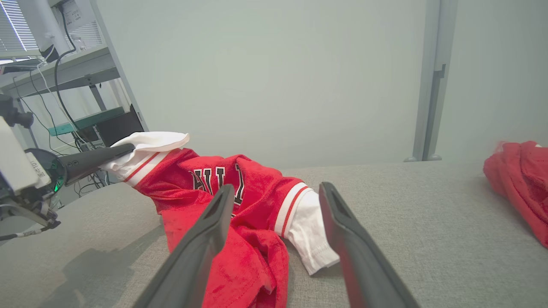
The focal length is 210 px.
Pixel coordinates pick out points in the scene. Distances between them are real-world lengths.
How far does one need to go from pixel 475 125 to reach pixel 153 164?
0.793m

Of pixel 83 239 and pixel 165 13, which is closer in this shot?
pixel 83 239

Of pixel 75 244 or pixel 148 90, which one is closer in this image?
pixel 75 244

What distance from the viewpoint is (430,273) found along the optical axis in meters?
0.188

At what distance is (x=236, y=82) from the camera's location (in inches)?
26.60

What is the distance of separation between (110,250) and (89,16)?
1.123 meters

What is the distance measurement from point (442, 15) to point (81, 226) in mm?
899

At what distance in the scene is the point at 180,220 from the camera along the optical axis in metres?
0.274

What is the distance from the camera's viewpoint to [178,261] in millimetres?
66

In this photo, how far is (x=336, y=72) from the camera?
598mm

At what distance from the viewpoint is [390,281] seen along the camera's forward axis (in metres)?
0.059

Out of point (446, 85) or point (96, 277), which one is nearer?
point (96, 277)

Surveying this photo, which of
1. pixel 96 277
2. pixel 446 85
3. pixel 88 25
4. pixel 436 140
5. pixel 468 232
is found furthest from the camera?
pixel 88 25

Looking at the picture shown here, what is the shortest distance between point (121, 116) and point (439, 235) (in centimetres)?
180.4

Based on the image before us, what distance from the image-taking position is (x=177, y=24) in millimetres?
631

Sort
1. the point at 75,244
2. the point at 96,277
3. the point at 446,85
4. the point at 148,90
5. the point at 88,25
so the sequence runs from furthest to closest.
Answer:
the point at 88,25 → the point at 148,90 → the point at 446,85 → the point at 75,244 → the point at 96,277

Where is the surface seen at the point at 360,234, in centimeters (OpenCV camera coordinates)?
(3.0, 2.2, 7.4)

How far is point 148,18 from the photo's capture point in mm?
642

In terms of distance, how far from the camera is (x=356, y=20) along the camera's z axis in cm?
53.2

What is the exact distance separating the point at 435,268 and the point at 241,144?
671 mm

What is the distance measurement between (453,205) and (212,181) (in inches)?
12.23

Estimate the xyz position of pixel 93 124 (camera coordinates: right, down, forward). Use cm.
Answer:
(-104.3, -27.1, 119.3)

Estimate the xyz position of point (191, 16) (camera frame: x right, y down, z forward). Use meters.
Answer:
(-0.245, -0.459, 0.612)
